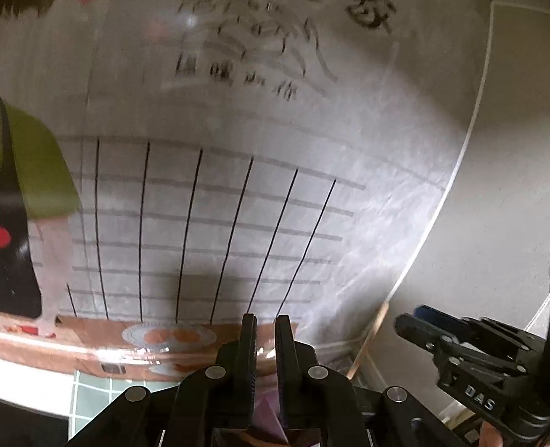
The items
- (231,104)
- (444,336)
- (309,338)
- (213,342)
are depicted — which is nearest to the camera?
(444,336)

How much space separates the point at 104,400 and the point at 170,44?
39.1cm

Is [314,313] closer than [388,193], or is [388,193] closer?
[388,193]

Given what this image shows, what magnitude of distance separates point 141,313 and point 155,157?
168mm

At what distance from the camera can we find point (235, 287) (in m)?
0.26

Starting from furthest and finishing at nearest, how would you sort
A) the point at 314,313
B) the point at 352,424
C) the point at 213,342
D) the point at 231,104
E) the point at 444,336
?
the point at 314,313
the point at 213,342
the point at 231,104
the point at 444,336
the point at 352,424

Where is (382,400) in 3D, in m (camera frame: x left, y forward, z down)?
(-0.034, 0.061, 0.053)

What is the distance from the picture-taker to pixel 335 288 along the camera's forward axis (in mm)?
315

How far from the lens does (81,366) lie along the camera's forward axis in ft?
0.75

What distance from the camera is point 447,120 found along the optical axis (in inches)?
9.56

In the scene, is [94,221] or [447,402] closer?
[94,221]

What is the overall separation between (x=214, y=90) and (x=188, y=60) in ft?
0.10

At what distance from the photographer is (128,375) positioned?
0.26 m

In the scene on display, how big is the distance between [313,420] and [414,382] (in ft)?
1.11

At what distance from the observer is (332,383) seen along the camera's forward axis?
6.9 centimetres

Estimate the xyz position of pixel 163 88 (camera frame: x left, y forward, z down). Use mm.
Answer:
(77, 155, -99)

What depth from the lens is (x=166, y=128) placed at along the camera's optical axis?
17.0 cm

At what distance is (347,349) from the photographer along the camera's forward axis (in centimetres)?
39.7

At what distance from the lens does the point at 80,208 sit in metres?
0.17

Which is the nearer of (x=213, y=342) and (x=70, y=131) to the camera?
(x=70, y=131)

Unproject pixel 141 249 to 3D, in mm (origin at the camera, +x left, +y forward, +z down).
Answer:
(119, 208, 21)

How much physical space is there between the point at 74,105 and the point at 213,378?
0.653 feet

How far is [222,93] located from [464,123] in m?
0.30
